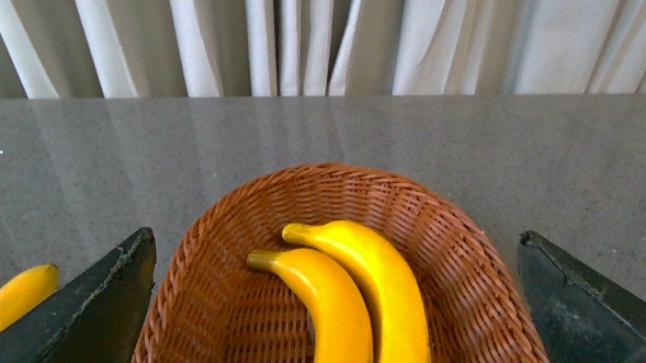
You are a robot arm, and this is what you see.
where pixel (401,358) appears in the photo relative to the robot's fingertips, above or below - below
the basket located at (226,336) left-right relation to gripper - left
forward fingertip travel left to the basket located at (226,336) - 13.3 cm
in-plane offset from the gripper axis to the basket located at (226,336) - left 6.4 cm; down 21.6 cm
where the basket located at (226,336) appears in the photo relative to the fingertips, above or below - below
